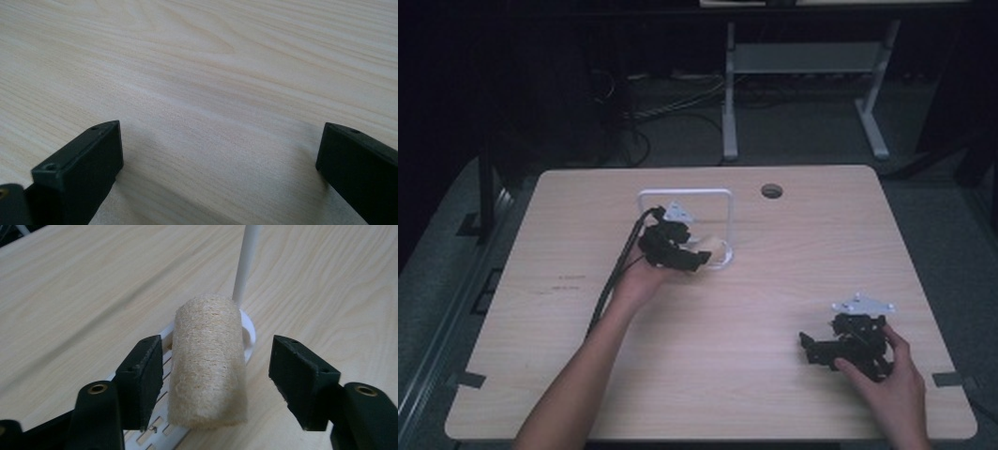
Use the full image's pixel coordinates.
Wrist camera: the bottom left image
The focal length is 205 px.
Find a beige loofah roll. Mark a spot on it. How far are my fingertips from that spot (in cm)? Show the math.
Where the fingertips would meet: pixel (216, 351), depth ~ 11.4 cm
Beige loofah roll: pixel (208, 361), depth ~ 11.1 cm
Ahead = object depth - fingertip depth = 11.1 - 11.4 = -0.3 cm
Right of the fingertips ~ -0.4 cm
Down from the fingertips ~ 0.5 cm
Distance = sqrt(ahead**2 + right**2 + down**2) = sqrt((-0.3)**2 + (-0.4)**2 + 0.5**2) = 0.7 cm
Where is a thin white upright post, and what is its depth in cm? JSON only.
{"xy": [245, 267], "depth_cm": 12.4}
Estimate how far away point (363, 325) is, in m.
0.182
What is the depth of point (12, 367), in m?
0.165
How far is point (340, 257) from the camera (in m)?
0.225
